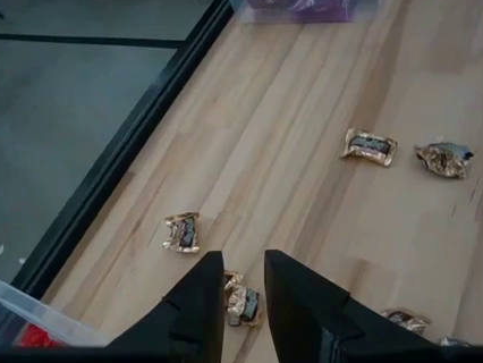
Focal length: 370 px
**Mirror the photo across its vertical centre line. From the gold candy near (x=367, y=145), which way is the gold-and-dark wrapper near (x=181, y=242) now, right or left?**
Right

**Imagine showing someone this image flipped left-to-right; which object would they see farther left, the gold-and-dark wrapper or the gold candy near (x=367, y=145)?**
The gold candy

**Suppose a haze effect is added that grows stronger toward the top of the picture; which of the gold candy near (x=367, y=145) or the gold-and-dark wrapper looks hazier?**
The gold candy

